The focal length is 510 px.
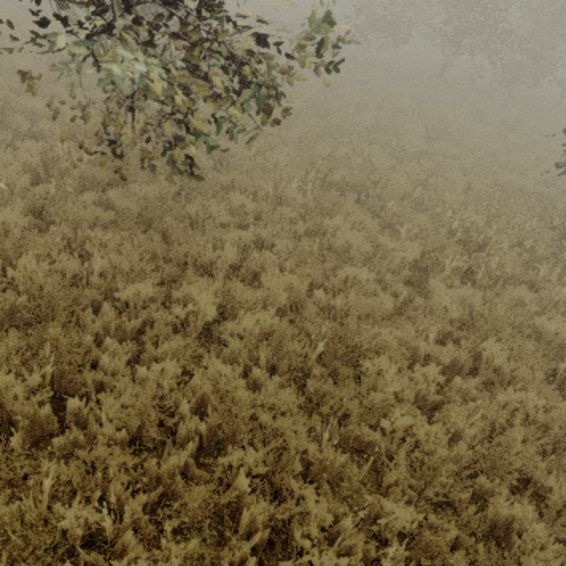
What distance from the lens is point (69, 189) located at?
7.39 metres

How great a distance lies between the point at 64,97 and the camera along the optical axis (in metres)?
12.1

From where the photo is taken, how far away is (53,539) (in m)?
3.46

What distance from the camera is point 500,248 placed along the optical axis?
9.44 m

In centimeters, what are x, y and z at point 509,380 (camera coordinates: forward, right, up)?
(688, 290, -130)

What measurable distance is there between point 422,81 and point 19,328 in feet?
99.6

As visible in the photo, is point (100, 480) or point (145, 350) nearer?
point (100, 480)

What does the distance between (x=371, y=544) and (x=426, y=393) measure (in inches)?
96.7

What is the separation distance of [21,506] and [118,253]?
356cm

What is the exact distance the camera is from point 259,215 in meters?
9.46

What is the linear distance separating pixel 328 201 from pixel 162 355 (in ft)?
17.9

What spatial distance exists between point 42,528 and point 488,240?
9.30 metres

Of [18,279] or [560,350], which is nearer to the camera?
[18,279]

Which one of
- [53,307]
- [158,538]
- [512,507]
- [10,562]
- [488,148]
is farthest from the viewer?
[488,148]

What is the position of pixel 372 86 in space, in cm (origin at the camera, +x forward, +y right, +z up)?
(2591, 409, 919)

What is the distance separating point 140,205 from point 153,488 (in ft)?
17.3

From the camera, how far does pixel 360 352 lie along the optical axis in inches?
233

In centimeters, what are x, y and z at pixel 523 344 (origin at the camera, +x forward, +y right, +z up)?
(675, 299, -81)

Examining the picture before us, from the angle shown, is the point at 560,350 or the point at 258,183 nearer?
the point at 560,350

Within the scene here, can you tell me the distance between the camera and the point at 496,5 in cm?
2819

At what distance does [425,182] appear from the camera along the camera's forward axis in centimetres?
1412

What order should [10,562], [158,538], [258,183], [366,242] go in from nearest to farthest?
[10,562]
[158,538]
[366,242]
[258,183]
